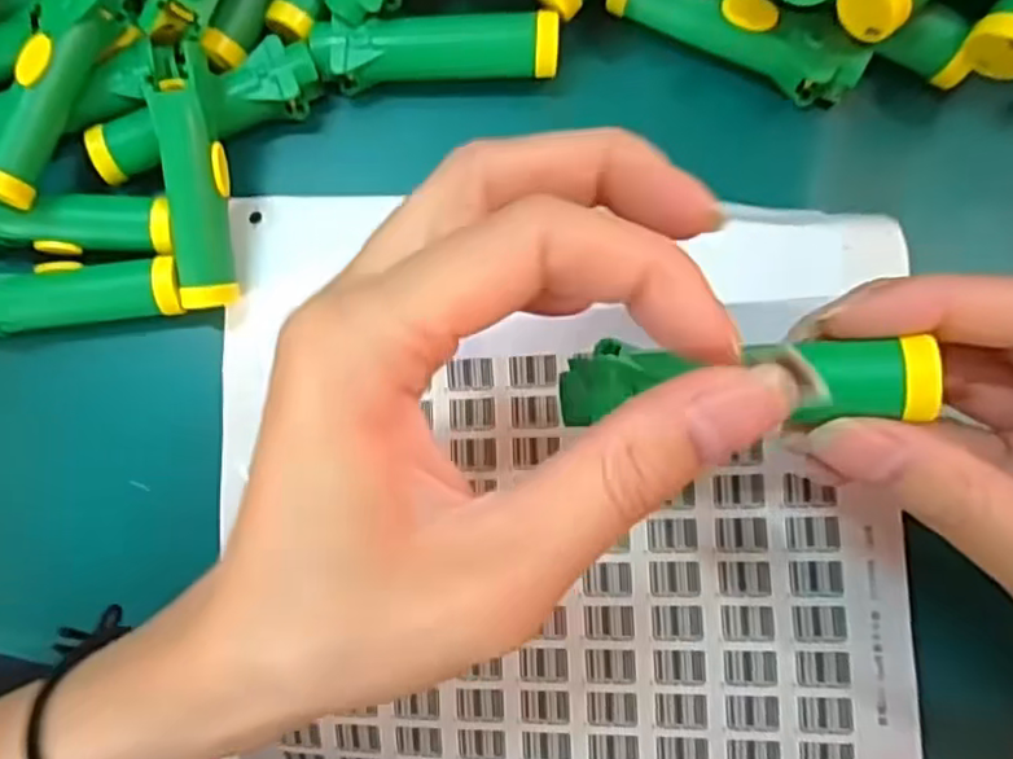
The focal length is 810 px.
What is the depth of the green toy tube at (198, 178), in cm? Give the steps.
Opposite edges: (189, 45), (231, 304)
Physical size ≈ 8.5 cm
Size in the image = √((231 - 189)² + (304 - 45)²) = 262 px
Depth = focal length · physical size / size in the image = 810 · 8.5 / 262 = 26.3 cm
